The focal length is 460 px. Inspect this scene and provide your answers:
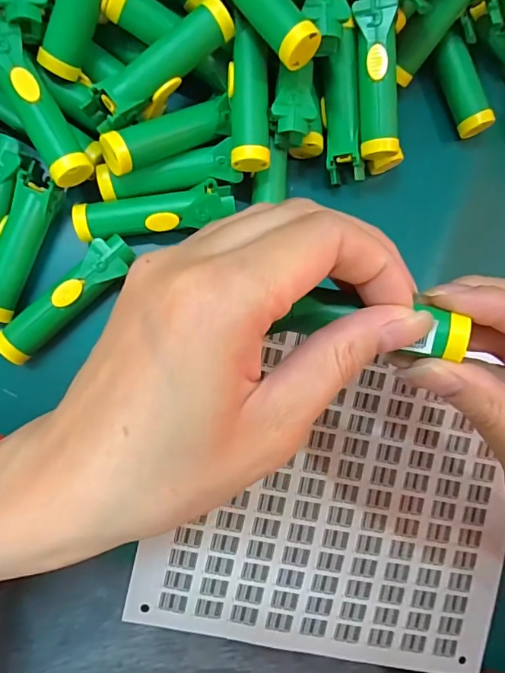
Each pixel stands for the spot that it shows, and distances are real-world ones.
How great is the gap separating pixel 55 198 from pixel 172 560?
0.20 meters

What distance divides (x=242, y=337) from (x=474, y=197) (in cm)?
24.7

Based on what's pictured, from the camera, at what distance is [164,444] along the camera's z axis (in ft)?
0.38

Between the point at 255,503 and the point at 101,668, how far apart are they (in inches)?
5.39

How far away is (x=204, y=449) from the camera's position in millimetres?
119

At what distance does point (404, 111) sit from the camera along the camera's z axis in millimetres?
267

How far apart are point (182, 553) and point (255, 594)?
48mm

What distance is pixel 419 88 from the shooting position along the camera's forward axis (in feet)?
0.88

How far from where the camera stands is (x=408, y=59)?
250 millimetres

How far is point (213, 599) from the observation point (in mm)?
255

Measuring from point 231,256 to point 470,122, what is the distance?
216 millimetres

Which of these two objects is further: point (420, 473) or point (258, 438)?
point (420, 473)

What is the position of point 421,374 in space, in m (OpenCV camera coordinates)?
(0.058, 0.013, 0.156)

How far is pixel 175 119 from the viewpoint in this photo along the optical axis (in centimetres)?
23.4

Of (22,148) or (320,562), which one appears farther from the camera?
(320,562)

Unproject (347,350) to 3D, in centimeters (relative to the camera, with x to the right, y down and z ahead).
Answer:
(2.9, 0.4, 14.0)

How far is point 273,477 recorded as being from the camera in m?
0.25

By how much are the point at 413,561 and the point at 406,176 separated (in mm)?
226

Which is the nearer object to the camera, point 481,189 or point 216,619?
point 216,619

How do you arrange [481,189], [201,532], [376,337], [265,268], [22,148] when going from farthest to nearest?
[481,189], [201,532], [22,148], [376,337], [265,268]

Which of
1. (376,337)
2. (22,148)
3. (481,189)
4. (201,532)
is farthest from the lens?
(481,189)

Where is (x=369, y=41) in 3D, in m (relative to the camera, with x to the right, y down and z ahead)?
(0.058, -0.148, 0.225)

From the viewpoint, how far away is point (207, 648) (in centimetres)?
27.8
